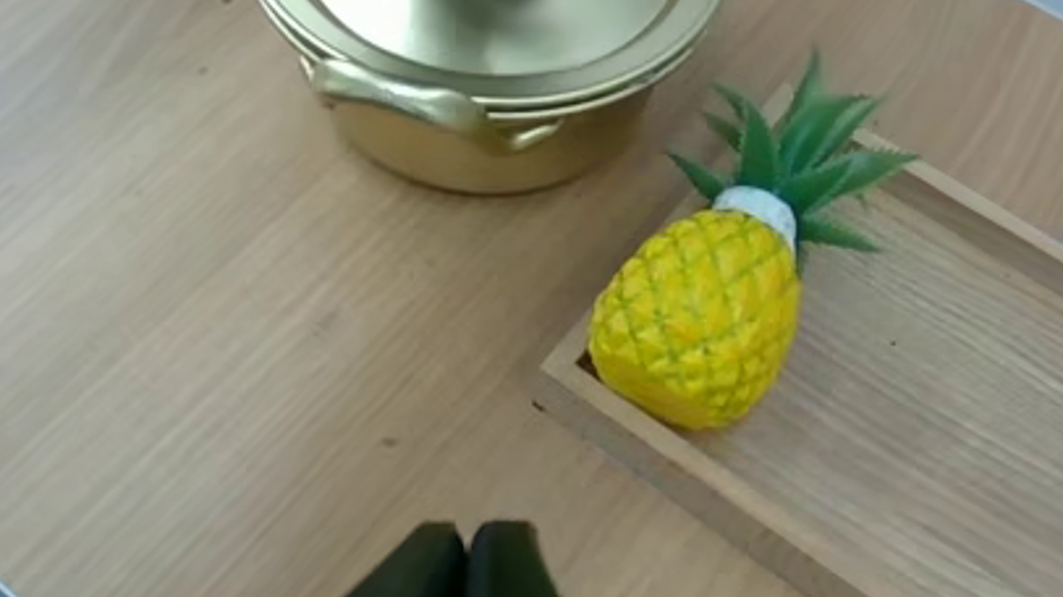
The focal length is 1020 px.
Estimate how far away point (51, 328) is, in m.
0.335
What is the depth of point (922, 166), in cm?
38.1
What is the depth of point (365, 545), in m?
0.309
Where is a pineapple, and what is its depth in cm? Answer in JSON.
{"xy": [695, 320], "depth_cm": 28.7}
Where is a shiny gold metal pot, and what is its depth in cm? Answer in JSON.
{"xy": [485, 64], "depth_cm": 32.1}
